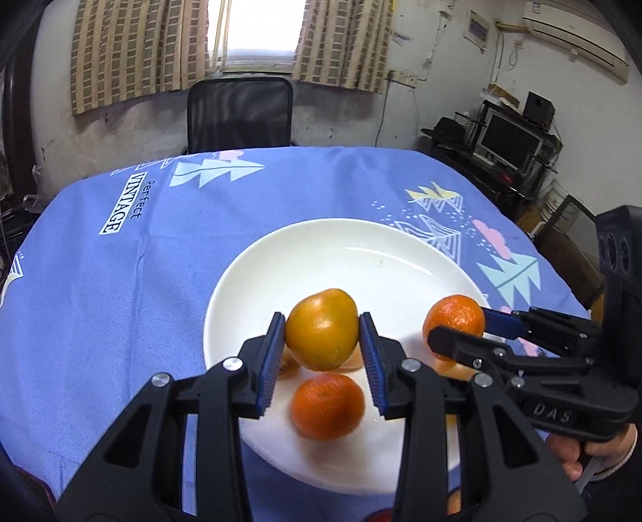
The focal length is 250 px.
**Find the blue patterned tablecloth and give the pixel. Format: JSON**
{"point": [120, 281]}

**The yellow-orange fruit at (322, 329) is how far from the camera in inches? Format: JSON**
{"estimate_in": 4}

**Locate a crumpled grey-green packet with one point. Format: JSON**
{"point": null}

**From this vantage point, how far off is the point at (333, 219) in inches? Format: JSON**
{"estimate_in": 10}

**Please report the distance between the lens and the small mandarin at (327, 406). Use inches. Format: JSON**
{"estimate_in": 5}

**What's the straight distance from the white plate at (321, 257) over to the point at (322, 370) in inches? Format: JSON**
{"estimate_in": 6}

